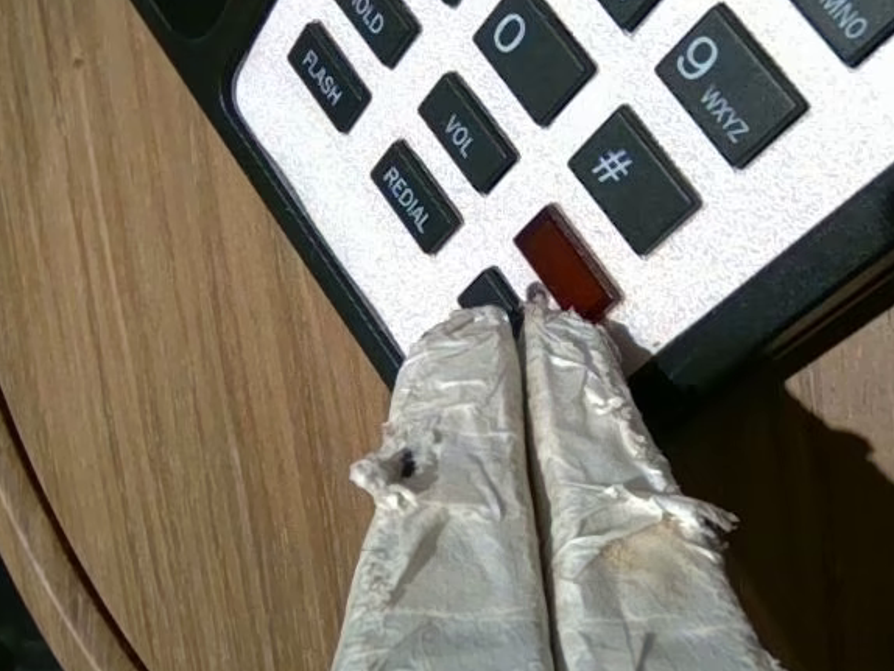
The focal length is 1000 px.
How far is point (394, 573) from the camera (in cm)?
8.7
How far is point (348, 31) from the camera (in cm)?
14.1
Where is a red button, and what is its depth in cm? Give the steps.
Pixel: (544, 238)
Opposite edges: (531, 219), (599, 318)
Size in pixels = √((599 − 531)² + (318 − 219)²) = 120 px
Physical size ≈ 1.5 cm
Depth = focal length × physical size / size in pixels = 1000 × 1.5 / 120 = 12.5 cm
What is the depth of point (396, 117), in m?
0.138
